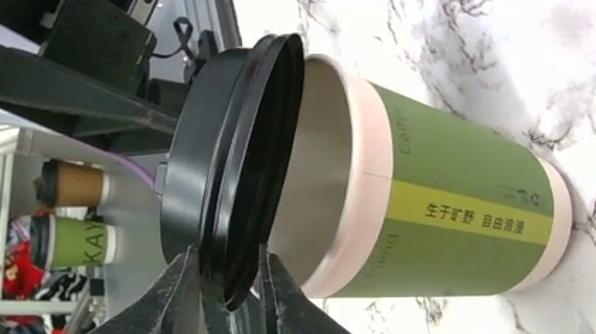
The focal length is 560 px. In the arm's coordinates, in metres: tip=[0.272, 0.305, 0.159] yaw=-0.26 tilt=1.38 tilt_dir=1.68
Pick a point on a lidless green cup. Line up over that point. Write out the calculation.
Lidless green cup: pixel (409, 200)
Going straight down, the gripper lands at: (360, 275)
Error right in the picture ≈ 0.020 m
Error up in the picture ≈ 0.019 m
Picture right, in the arm's axes = (cos(yaw), sin(yaw)) = (cos(-0.26), sin(-0.26)) = (0.966, -0.257)
Picture up, in the arm's axes = (-sin(yaw), cos(yaw)) = (0.257, 0.966)
Move = error right · picture right + error up · picture up = 0.020 · (0.966, -0.257) + 0.019 · (0.257, 0.966) = (0.024, 0.013) m
New position = tip + move = (0.272, 0.305) + (0.024, 0.013) = (0.296, 0.318) m
Length of the move = √(0.024² + 0.013²) = 0.027 m
Lined up before moving (within 0.02 m)? 0.027 ≥ 0.02, so no
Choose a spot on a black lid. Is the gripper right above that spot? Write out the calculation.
Black lid: pixel (230, 153)
Going straight down, the gripper lands at: (360, 275)
Error right in the picture ≈ 0.011 m, ignoring height (the point only appears left of the landing spot because of the viewpoint)
Error up in the picture ≈ 0.028 m
Picture right, in the arm's axes = (cos(yaw), sin(yaw)) = (cos(-0.26), sin(-0.26)) = (0.966, -0.257)
Picture up, in the arm's axes = (-sin(yaw), cos(yaw)) = (0.257, 0.966)
Move = error right · picture right + error up · picture up = 0.011 · (0.966, -0.257) + 0.028 · (0.257, 0.966) = (0.018, 0.024) m
New position = tip + move = (0.272, 0.305) + (0.018, 0.024) = (0.290, 0.329) m
Length of the move = √(0.018² + 0.024²) = 0.030 m
Lined up (within 0.02 m)? 0.030 ≥ 0.02, so no
